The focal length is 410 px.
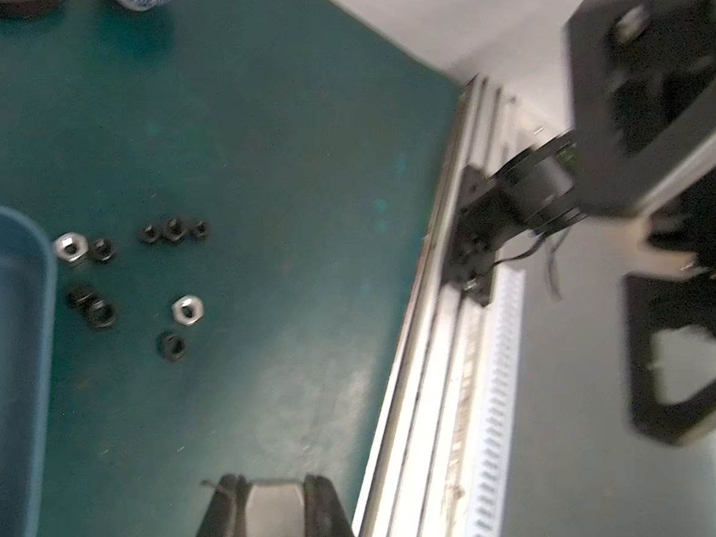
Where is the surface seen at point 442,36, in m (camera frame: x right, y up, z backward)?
(0.123, 0.341, -0.684)

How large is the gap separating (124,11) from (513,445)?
0.628 meters

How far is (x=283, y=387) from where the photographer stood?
0.374 metres

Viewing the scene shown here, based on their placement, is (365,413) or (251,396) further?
(365,413)

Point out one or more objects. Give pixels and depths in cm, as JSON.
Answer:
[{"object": "storage box", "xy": [47, 320], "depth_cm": 23.7}, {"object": "silver nut", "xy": [271, 532], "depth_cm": 7.7}, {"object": "loose nuts", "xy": [102, 315], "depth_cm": 30.9}]

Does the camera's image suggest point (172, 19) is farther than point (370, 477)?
Yes

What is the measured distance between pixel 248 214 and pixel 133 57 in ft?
0.692

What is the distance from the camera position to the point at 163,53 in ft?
1.426

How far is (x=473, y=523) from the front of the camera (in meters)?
0.424

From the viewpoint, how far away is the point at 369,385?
1.386 feet

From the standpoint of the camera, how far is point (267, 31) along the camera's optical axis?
531mm

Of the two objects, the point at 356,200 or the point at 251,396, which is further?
the point at 356,200

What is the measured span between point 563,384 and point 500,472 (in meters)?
0.153

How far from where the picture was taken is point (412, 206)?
54.6cm

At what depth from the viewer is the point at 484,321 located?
530 mm

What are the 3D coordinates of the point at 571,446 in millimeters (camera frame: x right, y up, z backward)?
(235, -191, -529)

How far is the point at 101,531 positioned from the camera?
0.264 meters

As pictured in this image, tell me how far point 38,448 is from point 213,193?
26.4 centimetres
